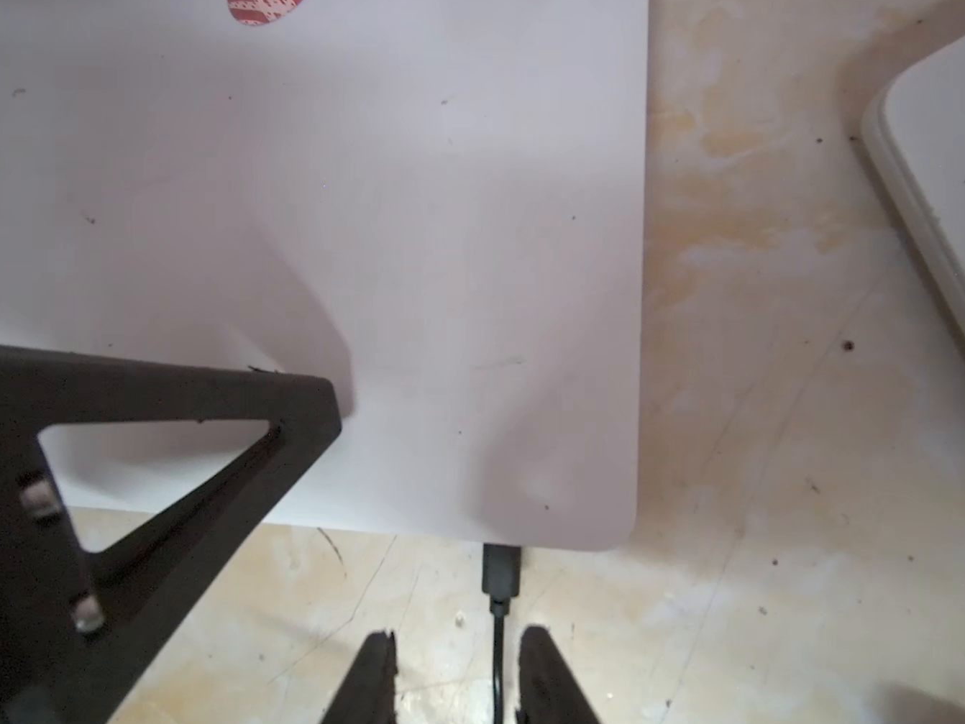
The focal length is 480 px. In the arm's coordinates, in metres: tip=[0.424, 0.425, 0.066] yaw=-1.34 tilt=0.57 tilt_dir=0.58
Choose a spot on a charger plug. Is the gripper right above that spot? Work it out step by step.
Charger plug: pixel (502, 571)
Going straight down, the gripper lands at: (484, 602)
Gap right in the image ≈ 0.005 m
Gap up in the image ≈ 0.008 m
Image right, in the arm's axes = (cos(yaw), sin(yaw)) = (cos(-1.34), sin(-1.34)) = (0.229, -0.973)
Image up, in the arm's axes = (-sin(yaw), cos(yaw)) = (0.973, 0.229)
Move = gap right × image right + gap up × image up = 0.005 × (0.229, -0.973) + 0.008 × (0.973, 0.229) = (0.009, -0.003) m
Target = tip + move = (0.424, 0.425) + (0.009, -0.003) = (0.433, 0.422) m
Distance to move = √(0.009² + (-0.003)²) = 0.009 m
Lined up (within 0.02 m)? 0.009 < 0.02, so yes
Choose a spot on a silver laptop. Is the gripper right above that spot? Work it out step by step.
Silver laptop: pixel (316, 258)
Going straight down, the gripper lands at: (484, 602)
Gap right in the image ≈ -0.048 m
Gap up in the image ≈ 0.090 m
Image right, in the arm's axes = (cos(yaw), sin(yaw)) = (cos(-1.34), sin(-1.34)) = (0.229, -0.973)
Image up, in the arm's axes = (-sin(yaw), cos(yaw)) = (0.973, 0.229)
Move = gap right × image right + gap up × image up = -0.048 × (0.229, -0.973) + 0.090 × (0.973, 0.229) = (0.077, 0.067) m
Target = tip + move = (0.424, 0.425) + (0.077, 0.067) = (0.501, 0.492) m
Distance to move = √(0.077² + 0.067²) = 0.102 m
Lined up (within 0.02 m)? 0.102 ≥ 0.02, so no
